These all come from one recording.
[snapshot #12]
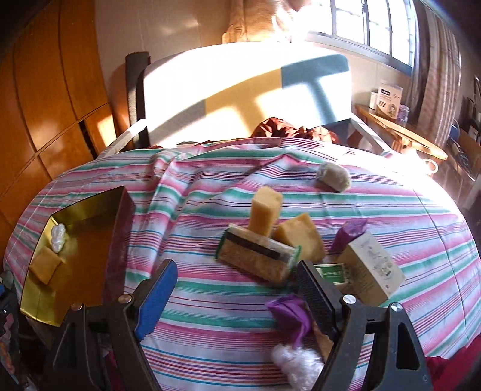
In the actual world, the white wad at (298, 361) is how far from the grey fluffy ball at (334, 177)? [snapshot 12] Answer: 32.7 cm
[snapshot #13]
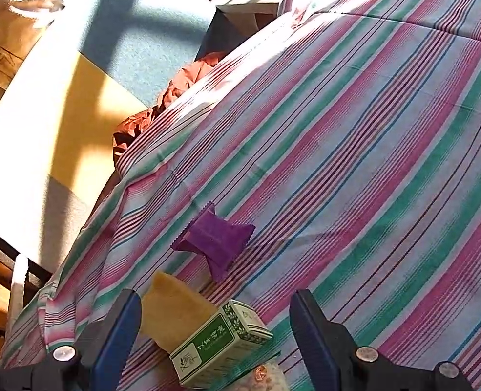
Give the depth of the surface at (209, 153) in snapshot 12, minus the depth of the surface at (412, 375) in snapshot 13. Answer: 35.4 cm
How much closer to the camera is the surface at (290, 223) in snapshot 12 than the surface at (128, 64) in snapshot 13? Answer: 53.0 cm
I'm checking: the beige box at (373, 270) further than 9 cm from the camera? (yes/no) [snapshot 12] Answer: yes
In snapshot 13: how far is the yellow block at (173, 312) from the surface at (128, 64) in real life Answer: 78.8 cm
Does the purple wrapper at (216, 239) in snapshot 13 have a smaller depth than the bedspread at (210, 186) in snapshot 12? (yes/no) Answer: yes
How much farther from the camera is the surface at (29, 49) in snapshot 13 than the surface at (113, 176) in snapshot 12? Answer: 30.6 cm
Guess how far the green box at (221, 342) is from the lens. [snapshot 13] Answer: 18.7 cm
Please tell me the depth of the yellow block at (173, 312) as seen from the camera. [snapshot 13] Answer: 22.9 cm
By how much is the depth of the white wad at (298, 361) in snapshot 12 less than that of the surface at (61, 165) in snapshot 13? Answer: 72.3 cm
